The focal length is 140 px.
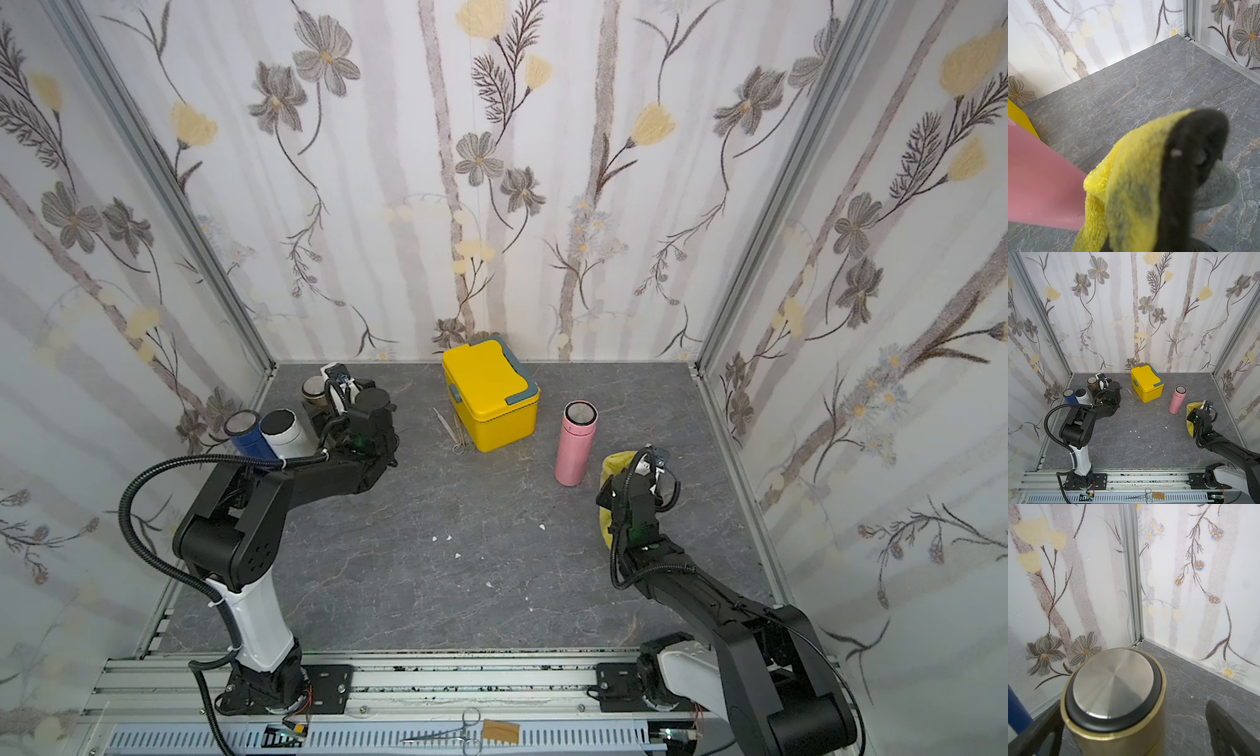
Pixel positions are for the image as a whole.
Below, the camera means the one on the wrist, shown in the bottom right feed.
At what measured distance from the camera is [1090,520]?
33.7 centimetres

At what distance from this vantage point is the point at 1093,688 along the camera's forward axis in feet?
0.27

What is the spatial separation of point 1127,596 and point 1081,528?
213 millimetres

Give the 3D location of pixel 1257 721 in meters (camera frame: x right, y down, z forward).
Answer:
(0.223, 0.154, 0.250)

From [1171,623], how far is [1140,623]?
4.89 inches

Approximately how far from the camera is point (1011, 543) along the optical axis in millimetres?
259

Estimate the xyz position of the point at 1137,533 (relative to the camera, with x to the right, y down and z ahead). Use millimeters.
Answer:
(11, -250, 387)

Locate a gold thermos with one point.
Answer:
(1113, 678)

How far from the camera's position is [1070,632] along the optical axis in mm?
379

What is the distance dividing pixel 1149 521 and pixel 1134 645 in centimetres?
34.9

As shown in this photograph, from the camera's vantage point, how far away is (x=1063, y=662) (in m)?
0.39

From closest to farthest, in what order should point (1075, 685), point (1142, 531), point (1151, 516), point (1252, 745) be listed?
1. point (1252, 745)
2. point (1075, 685)
3. point (1151, 516)
4. point (1142, 531)

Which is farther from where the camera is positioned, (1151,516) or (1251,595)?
(1151,516)

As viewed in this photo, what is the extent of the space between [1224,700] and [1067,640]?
390mm

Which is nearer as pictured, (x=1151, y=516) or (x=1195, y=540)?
(x=1195, y=540)

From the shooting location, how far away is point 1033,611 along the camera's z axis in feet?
1.01

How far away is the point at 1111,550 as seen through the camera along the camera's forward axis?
0.39m

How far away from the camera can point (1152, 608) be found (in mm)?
466
